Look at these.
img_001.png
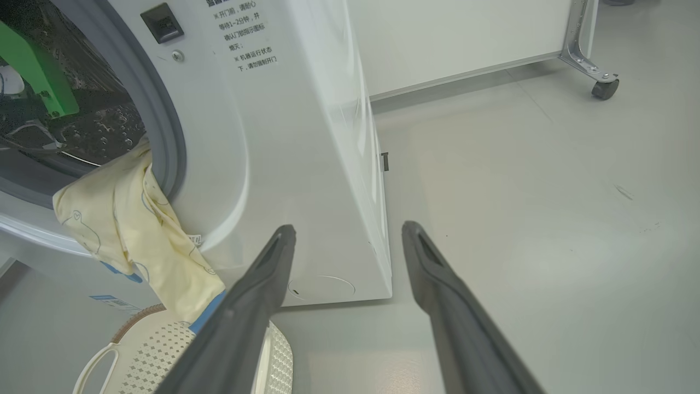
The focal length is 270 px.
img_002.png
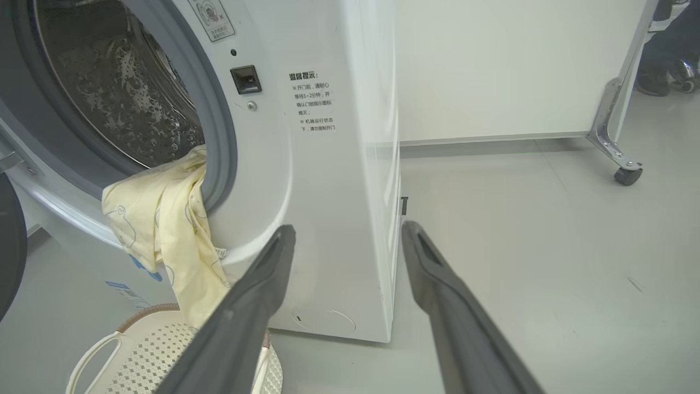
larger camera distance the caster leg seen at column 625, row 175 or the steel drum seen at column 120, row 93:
the caster leg
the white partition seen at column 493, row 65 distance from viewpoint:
67.6 centimetres
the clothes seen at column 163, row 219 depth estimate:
32.8 centimetres
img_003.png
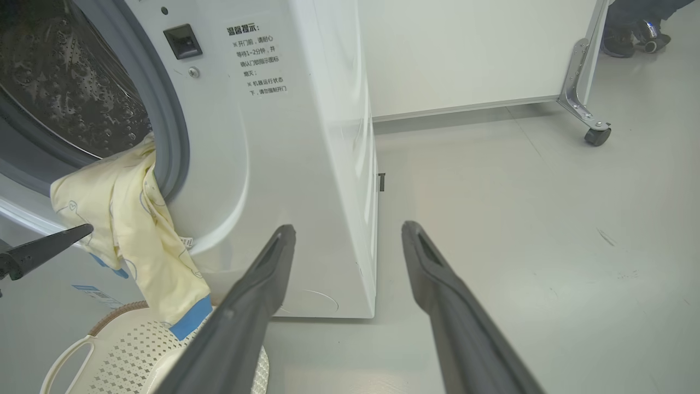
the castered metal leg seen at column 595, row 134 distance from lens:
69.1 centimetres
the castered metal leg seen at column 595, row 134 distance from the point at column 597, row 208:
25.6 centimetres
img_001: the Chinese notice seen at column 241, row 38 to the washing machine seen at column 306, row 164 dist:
11.0 centimetres
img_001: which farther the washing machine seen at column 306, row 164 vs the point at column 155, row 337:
the point at column 155, row 337
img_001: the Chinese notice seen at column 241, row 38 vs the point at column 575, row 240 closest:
the Chinese notice seen at column 241, row 38
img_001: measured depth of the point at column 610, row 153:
56.1 centimetres
